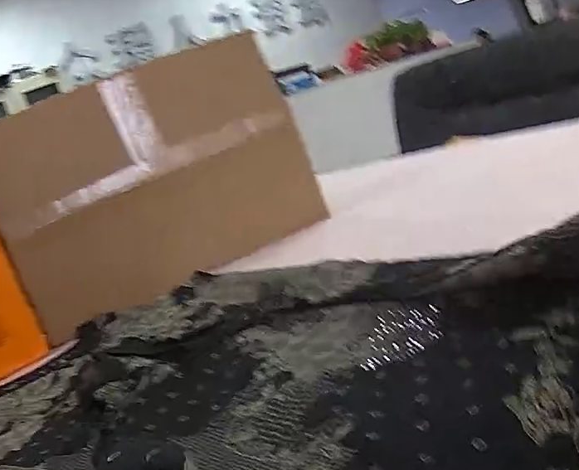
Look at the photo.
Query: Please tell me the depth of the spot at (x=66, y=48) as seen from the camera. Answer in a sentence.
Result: Seen from the camera, the spot at (x=66, y=48) lies at a depth of 449.4 cm.
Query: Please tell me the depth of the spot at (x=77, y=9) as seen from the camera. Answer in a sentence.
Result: Seen from the camera, the spot at (x=77, y=9) lies at a depth of 457.8 cm.
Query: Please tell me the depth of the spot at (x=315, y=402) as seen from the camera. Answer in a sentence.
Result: Seen from the camera, the spot at (x=315, y=402) lies at a depth of 31.0 cm.
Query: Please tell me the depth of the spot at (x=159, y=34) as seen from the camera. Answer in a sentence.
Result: Seen from the camera, the spot at (x=159, y=34) lies at a depth of 501.6 cm.
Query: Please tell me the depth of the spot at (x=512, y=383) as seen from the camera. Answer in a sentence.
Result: Seen from the camera, the spot at (x=512, y=383) lies at a depth of 25.0 cm.
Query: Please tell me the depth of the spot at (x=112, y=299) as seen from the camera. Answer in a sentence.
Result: Seen from the camera, the spot at (x=112, y=299) lies at a depth of 74.0 cm.
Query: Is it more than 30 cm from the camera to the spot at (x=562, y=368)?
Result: No
